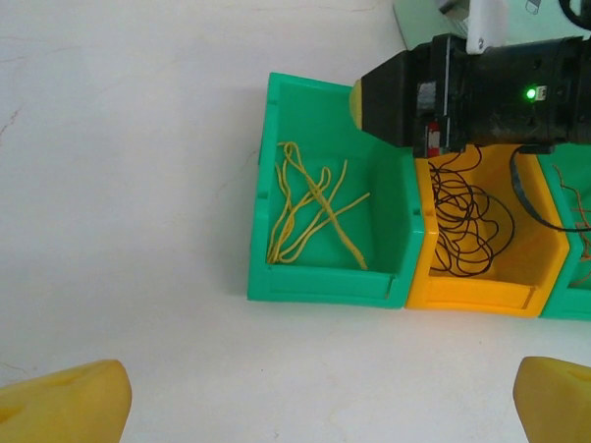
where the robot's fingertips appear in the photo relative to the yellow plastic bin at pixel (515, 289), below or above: below
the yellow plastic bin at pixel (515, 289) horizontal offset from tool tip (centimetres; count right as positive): 15.9
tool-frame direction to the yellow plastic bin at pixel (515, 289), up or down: down
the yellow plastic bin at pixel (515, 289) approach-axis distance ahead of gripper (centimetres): 19.1
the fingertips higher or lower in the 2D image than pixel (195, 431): higher
